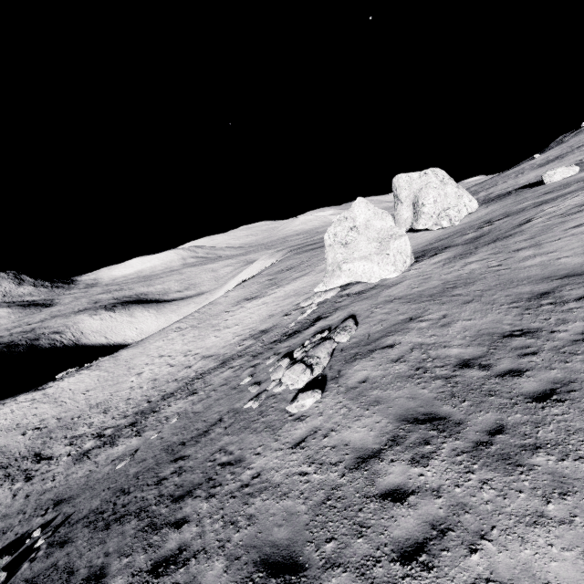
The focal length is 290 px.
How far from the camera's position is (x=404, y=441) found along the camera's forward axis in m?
6.54

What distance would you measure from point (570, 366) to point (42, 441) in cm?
3679

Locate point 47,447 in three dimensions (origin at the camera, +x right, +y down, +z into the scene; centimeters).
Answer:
(-2049, 1306, 2452)

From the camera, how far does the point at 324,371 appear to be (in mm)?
11555

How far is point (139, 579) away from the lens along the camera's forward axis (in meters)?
6.76

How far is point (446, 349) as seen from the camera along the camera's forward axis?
921 cm

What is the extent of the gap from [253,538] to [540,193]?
96.6ft

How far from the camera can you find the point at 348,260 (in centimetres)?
2045

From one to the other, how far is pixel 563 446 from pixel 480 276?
32.9 feet

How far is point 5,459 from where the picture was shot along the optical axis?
1000 inches

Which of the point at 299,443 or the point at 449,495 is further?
the point at 299,443

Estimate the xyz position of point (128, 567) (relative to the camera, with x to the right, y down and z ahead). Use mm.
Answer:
(-4102, 6890, 7312)

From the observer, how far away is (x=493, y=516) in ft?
14.7

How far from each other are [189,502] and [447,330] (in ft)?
32.1

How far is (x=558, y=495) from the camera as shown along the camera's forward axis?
435 cm

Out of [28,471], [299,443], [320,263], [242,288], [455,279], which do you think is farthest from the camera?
[242,288]

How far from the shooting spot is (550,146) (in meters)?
71.3

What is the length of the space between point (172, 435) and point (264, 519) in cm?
991

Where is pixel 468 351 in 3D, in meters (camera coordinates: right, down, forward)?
(5.22, 1.77, 8.64)

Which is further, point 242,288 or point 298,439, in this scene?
point 242,288

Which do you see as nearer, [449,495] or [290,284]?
[449,495]

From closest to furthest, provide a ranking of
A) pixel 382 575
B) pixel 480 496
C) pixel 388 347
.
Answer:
pixel 382 575
pixel 480 496
pixel 388 347

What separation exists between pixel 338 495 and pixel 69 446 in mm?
26031
